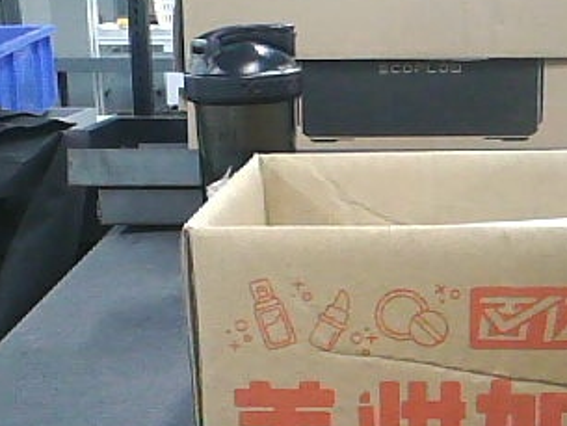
### How far is the surface at (328, 75) from the black shaker bottle at (238, 97)?
0.262 metres.

### How far is the surface at (207, 425) from the surface at (311, 402)?
0.039 metres.

### How far is the surface at (38, 209) from the surface at (329, 263)?
0.789 metres.

### How far is the surface at (207, 300) from the surface at (47, 211)?
0.762 metres.

### What distance is the surface at (207, 300) from the camera at?
0.321 metres.

